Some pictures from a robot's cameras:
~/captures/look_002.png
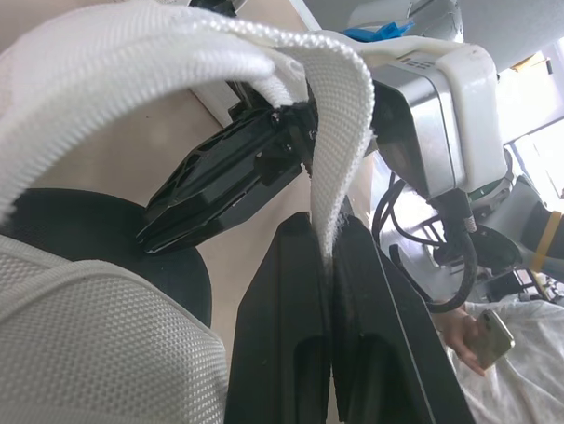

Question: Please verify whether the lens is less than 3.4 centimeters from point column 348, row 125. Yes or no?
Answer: no

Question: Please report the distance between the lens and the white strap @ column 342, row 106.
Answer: 7.5 centimeters

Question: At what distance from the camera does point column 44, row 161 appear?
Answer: 7.1 centimeters

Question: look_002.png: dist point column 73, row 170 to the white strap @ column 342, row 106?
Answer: 12.3 centimeters

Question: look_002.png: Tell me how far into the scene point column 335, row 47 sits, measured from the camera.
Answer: 6.7 centimeters

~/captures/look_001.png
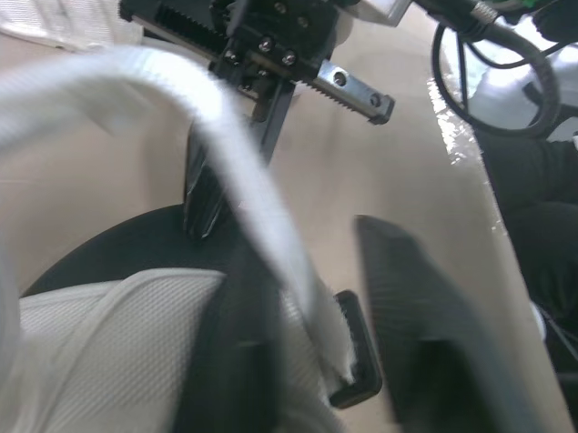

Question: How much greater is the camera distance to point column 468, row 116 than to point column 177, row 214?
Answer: 7.0 centimeters

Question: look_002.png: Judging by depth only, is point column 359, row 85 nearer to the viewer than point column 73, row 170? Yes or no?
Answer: yes

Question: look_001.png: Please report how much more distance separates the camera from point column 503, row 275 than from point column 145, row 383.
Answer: 12.0 centimeters

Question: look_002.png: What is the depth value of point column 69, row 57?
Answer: 6.3 centimeters

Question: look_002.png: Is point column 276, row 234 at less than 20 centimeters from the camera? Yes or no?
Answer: yes

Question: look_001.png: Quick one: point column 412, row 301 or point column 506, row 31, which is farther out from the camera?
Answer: point column 506, row 31

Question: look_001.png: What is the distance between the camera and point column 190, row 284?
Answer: 8.7 centimeters

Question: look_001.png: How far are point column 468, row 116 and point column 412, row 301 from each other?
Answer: 19.4 centimeters

